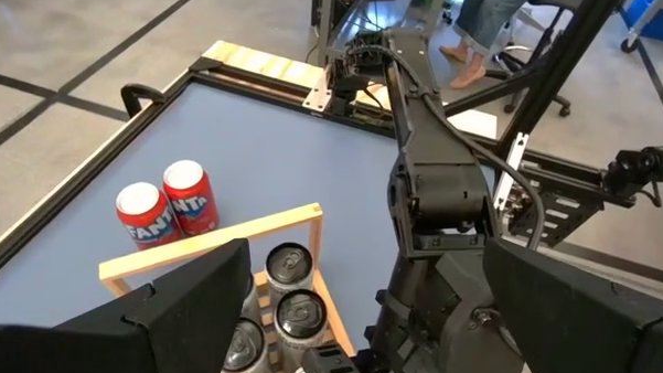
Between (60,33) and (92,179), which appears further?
(60,33)

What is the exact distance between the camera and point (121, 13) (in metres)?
2.909

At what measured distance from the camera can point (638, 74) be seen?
2941 mm

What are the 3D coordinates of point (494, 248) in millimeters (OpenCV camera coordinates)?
(46, 18, 100)

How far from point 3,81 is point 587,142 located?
3.701m

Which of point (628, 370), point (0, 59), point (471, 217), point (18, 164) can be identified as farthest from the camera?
point (0, 59)

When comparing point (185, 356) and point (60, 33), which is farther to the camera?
point (60, 33)

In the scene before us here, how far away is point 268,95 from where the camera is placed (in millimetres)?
869

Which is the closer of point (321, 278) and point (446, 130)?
point (446, 130)

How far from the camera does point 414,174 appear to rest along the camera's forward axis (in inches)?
10.44

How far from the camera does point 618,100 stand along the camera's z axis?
8.650 ft

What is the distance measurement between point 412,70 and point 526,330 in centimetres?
29.8

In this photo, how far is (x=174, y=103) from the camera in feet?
2.730

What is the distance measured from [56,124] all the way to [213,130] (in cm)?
182.0

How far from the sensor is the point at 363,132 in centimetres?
82.3

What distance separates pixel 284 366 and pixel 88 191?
0.478 m

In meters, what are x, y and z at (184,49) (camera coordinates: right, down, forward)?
(-1.086, -1.017, 2.654)

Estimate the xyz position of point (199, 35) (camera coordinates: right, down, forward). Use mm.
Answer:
(-1032, -1174, 2796)

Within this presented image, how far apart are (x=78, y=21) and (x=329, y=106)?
9.693 ft

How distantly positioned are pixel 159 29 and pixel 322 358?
3164 mm

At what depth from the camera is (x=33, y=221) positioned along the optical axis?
0.575 meters

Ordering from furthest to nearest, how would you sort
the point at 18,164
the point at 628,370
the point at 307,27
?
the point at 307,27
the point at 18,164
the point at 628,370

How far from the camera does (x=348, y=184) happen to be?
0.709m
